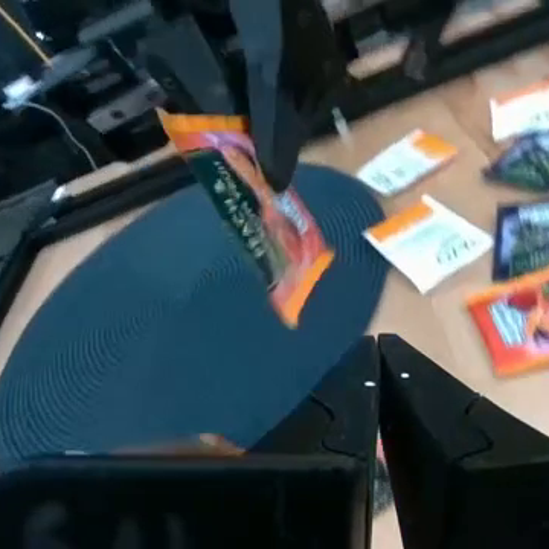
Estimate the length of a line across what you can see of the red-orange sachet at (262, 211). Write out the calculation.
Real span ≈ 6.3 cm
Edge pixels: (203, 116), (310, 288)
Span in the image = √((310 - 203)² + (288 - 116)²) = 203 px
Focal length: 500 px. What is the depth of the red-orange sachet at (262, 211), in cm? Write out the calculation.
Distance from the camera = focal length · real span / span in the image = 500 · 6.3 / 203 = 15.5 cm
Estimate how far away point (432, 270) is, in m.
0.357
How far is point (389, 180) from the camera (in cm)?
45.8
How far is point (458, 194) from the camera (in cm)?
41.2
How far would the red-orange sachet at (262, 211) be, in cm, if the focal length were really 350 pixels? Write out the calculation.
Distance from the camera = focal length · real span / span in the image = 350 · 6.3 / 203 = 10.9 cm
